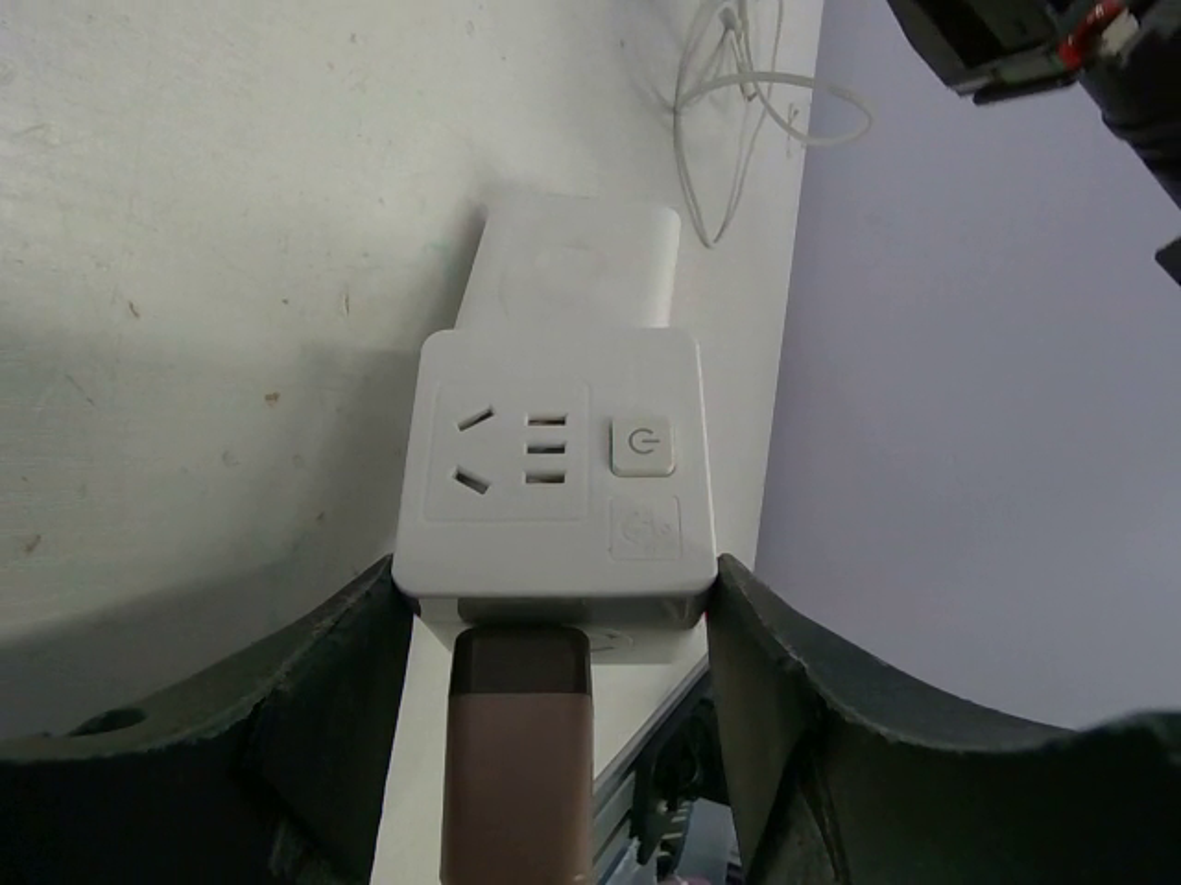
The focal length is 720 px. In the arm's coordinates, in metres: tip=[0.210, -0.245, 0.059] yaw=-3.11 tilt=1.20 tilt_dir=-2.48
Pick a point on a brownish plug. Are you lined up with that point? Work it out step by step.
Brownish plug: pixel (521, 740)
Spot straight below the gripper: (344, 521)
Gap right in the picture: about -0.029 m (as if seen from straight overhead; perspective puts the point's pixel right of the landing spot)
Gap up in the picture: about -0.020 m
Picture right, in the arm's axes = (cos(yaw), sin(yaw)) = (cos(-3.11), sin(-3.11)) = (-1.000, -0.032)
Picture up, in the arm's axes = (-sin(yaw), cos(yaw)) = (0.032, -1.000)
Move = gap right * picture right + gap up * picture up = -0.029 * (-1.000, -0.032) + (-0.020) * (0.032, -1.000) = (0.028, 0.021) m
Target = tip + move = (0.210, -0.245) + (0.028, 0.021) = (0.238, -0.224) m
Distance to move = sqrt(0.028^2 + 0.021^2) = 0.035 m
Lined up (within 0.02 m)? 0.035 >= 0.02, so no
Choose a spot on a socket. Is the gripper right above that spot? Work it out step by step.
Socket: pixel (556, 463)
Spot straight below the gripper: (344, 521)
Gap right in the picture: about -0.004 m
Gap up in the picture: about 0.023 m
Picture right, in the arm's axes = (cos(yaw), sin(yaw)) = (cos(-3.11), sin(-3.11)) = (-1.000, -0.032)
Picture up, in the arm's axes = (-sin(yaw), cos(yaw)) = (0.032, -1.000)
Move = gap right * picture right + gap up * picture up = -0.004 * (-1.000, -0.032) + 0.023 * (0.032, -1.000) = (0.005, -0.023) m
Target = tip + move = (0.210, -0.245) + (0.005, -0.023) = (0.215, -0.268) m
Distance to move = sqrt(0.005^2 + (-0.023)^2) = 0.024 m
Lined up (within 0.02 m)? 0.024 >= 0.02, so no
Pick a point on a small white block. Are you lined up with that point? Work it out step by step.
Small white block: pixel (569, 268)
Spot straight below the gripper: (344, 521)
Gap right in the picture: about 0.053 m
Gap up in the picture: about 0.059 m
Picture right, in the arm's axes = (cos(yaw), sin(yaw)) = (cos(-3.11), sin(-3.11)) = (-1.000, -0.032)
Picture up, in the arm's axes = (-sin(yaw), cos(yaw)) = (0.032, -1.000)
Move = gap right * picture right + gap up * picture up = 0.053 * (-1.000, -0.032) + 0.059 * (0.032, -1.000) = (-0.051, -0.061) m
Target = tip + move = (0.210, -0.245) + (-0.051, -0.061) = (0.159, -0.306) m
Distance to move = sqrt((-0.051)^2 + (-0.061)^2) = 0.080 m
Lined up (within 0.02 m)? 0.080 >= 0.02, so no
